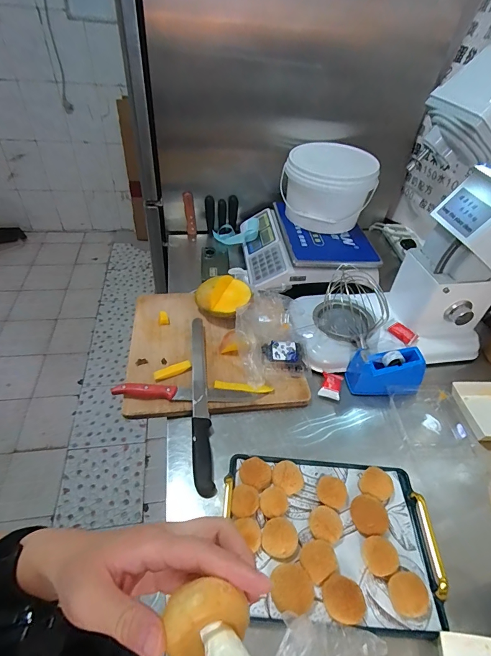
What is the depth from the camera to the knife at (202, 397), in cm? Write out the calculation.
Edge pixels: (193, 320), (205, 498)
True size across the line of sight ~ 34.3 cm
Apparent size = sqrt((205 - 193)**2 + (498 - 320)**2) = 178 px
Focal length ~ 350 px
Distance from the camera = focal length * true size / apparent size = 350 * 34.3 / 178 = 67.4 cm
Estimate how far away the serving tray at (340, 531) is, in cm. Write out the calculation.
Edge pixels: (223, 514), (428, 515)
True size across the line of sight ~ 30.1 cm
Apparent size = sqrt((428 - 223)**2 + (515 - 514)**2) = 205 px
Distance from the camera = focal length * true size / apparent size = 350 * 30.1 / 205 = 51.4 cm
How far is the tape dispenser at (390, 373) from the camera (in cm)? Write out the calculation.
Edge pixels: (344, 375), (425, 369)
True size across the line of sight ~ 16.3 cm
Apparent size = sqrt((425 - 344)**2 + (375 - 369)**2) = 81 px
Distance from the camera = focal length * true size / apparent size = 350 * 16.3 / 81 = 70.4 cm
